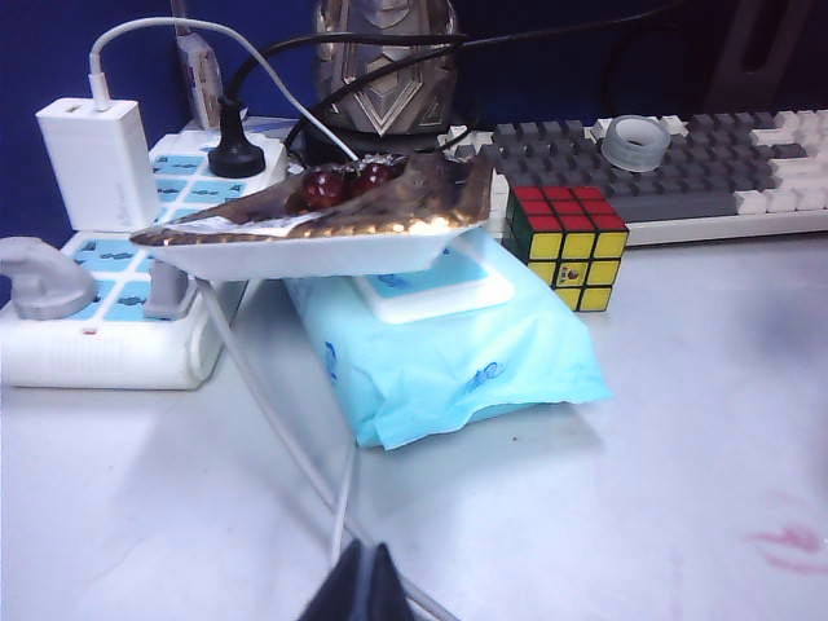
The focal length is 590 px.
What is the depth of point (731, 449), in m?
0.27
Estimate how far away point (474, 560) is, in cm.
22.4
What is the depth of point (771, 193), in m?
0.41
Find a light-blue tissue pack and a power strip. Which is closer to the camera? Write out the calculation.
Light-blue tissue pack: pixel (412, 381), depth: about 24.5 cm
Power strip: pixel (108, 346), depth: about 27.0 cm
Comparison: 24.5 < 27.0
Closer: light-blue tissue pack
